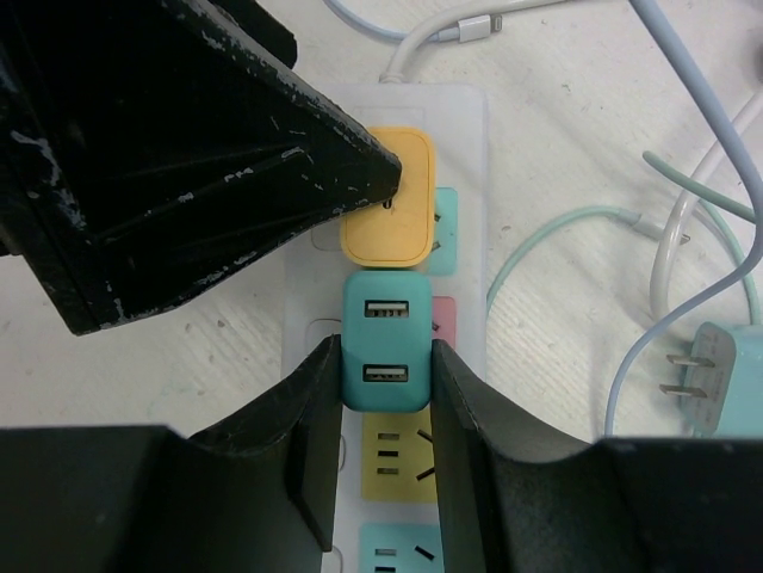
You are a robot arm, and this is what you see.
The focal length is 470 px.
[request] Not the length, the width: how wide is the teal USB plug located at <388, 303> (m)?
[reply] 0.025 m, roughly.
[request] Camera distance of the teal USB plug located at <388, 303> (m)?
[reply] I'd estimate 0.132 m.
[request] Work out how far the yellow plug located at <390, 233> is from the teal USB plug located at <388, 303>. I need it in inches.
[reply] Approximately 0.8 in.
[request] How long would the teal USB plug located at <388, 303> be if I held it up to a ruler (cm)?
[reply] Roughly 3.9 cm at its longest.
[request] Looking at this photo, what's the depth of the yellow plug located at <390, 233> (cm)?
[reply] About 13.5 cm.
